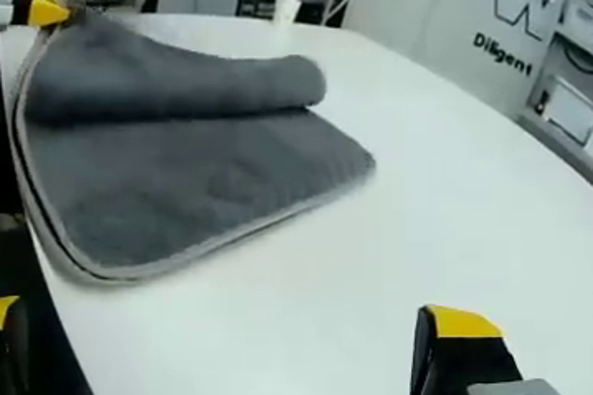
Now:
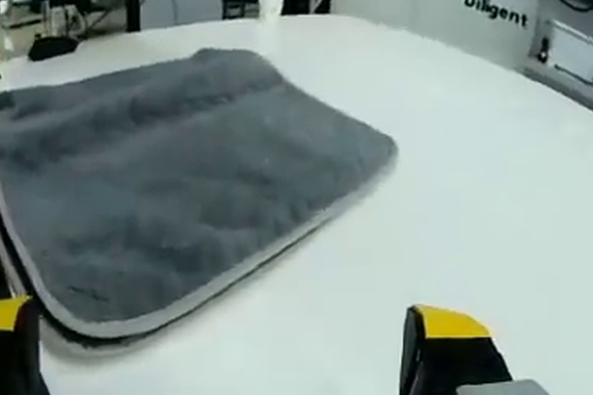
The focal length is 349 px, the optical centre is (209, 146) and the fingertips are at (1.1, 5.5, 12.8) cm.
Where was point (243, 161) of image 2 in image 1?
[241, 146]
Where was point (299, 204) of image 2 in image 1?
[284, 192]
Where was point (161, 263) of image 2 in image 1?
[163, 220]
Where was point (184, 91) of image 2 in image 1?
[195, 76]
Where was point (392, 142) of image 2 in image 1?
[371, 158]
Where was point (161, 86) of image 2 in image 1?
[175, 67]
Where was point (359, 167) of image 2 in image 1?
[337, 172]
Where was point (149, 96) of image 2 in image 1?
[167, 76]
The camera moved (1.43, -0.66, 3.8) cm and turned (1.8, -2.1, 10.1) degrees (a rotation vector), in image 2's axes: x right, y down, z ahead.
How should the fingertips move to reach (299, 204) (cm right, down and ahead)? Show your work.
Same point in image 1: (284, 192)
Lens distortion: small
Without the rotation = (284, 192) rotated by (-1.8, 2.1, -10.1) degrees = (306, 188)
Disparity in y = 188 - 204 = -16 px
Pixels from centre = 188 - 146 = 42 px
Depth = (focal length × move down - pixels from centre × move ahead) / disparity = (349 × (-0.66) - 42 × 3.8) / (-16) = (-230.34 - 159.6) / (-16) = -389.94 / (-16) = 24.4 cm
Right of the camera ≈ 6.5 cm
Down from the camera ≈ 4.2 cm
From the fingertips = (right, down, depth) - fingertips = (6.5, 4.2, 24.4) - (1.1, 5.5, 12.8) = (5.4, -1.3, 11.6) cm
Between the fingers? no
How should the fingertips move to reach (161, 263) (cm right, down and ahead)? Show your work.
Same point in image 1: (163, 220)
Lens distortion: too large to triangulate
Depth by eye ≈ 18.9 cm
Right of the camera ≈ -2.8 cm
Down from the camera ≈ 6.6 cm
From the fingertips = (right, down, depth) - fingertips = (-2.8, 6.6, 18.9) - (1.1, 5.5, 12.8) = (-3.9, 1.1, 6.1) cm
Between the fingers? no
